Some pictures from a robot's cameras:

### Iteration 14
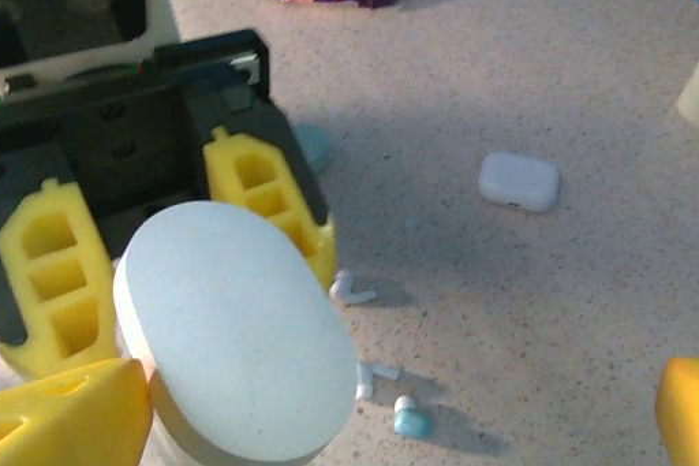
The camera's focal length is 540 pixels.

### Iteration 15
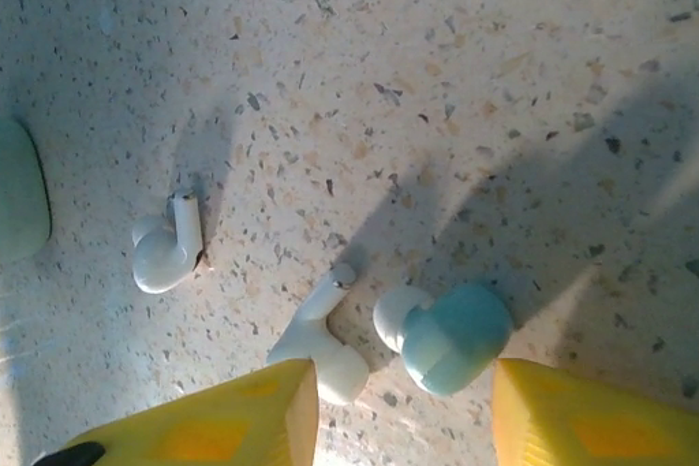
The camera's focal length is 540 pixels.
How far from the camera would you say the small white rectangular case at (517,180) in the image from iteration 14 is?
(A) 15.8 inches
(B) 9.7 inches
(A) 15.8 inches
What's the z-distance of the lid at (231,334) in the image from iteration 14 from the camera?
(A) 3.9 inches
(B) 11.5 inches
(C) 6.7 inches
(A) 3.9 inches
